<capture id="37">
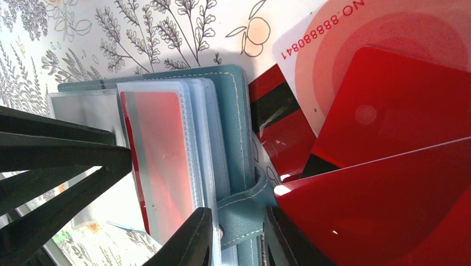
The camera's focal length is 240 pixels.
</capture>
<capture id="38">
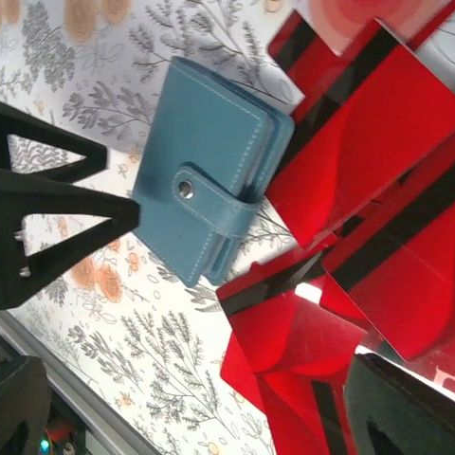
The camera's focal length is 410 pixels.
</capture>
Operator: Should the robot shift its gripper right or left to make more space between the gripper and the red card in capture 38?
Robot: left
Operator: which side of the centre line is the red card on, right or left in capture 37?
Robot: right
